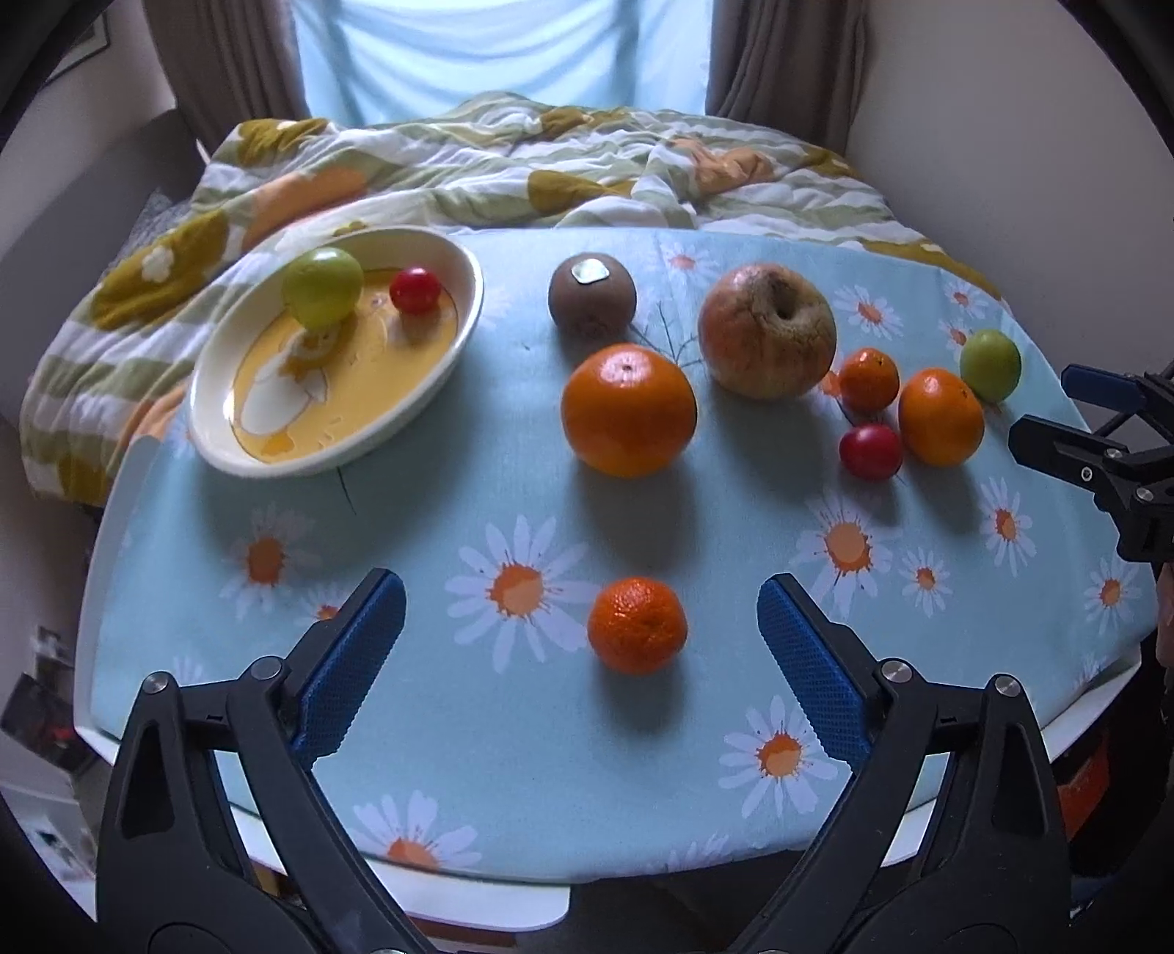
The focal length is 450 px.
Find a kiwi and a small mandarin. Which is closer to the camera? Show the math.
Kiwi: at (591, 298), depth ≈ 22.9 cm
Small mandarin: at (637, 624), depth ≈ 14.4 cm
Comparison: 14.4 < 22.9
Closer: small mandarin
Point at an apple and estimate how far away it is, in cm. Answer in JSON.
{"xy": [767, 331], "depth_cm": 18.5}
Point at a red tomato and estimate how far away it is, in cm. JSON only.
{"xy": [415, 290], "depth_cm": 24.2}
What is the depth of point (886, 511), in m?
0.195
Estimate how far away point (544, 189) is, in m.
0.631
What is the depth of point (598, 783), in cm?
13.7
